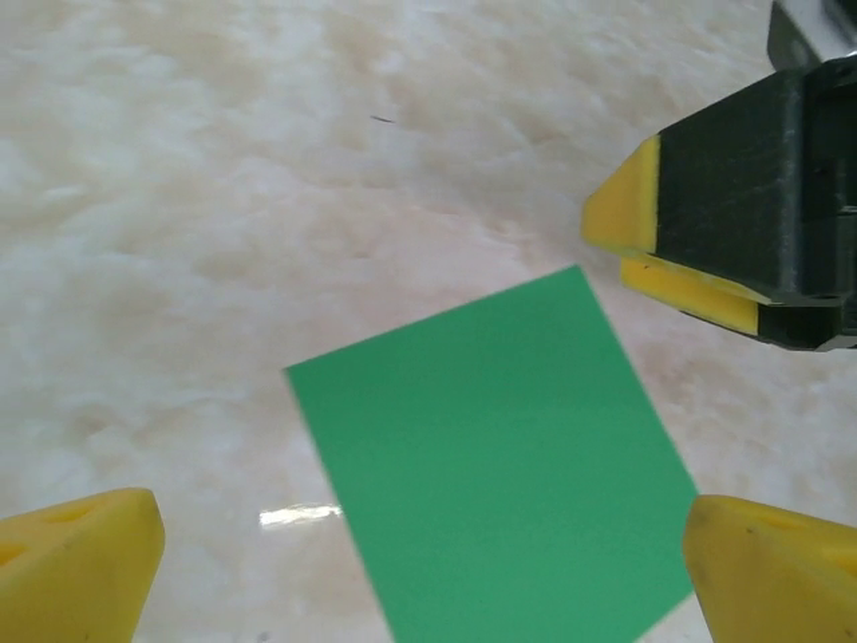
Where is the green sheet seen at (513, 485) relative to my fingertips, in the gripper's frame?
Right 45 mm, down 116 mm, forward 133 mm

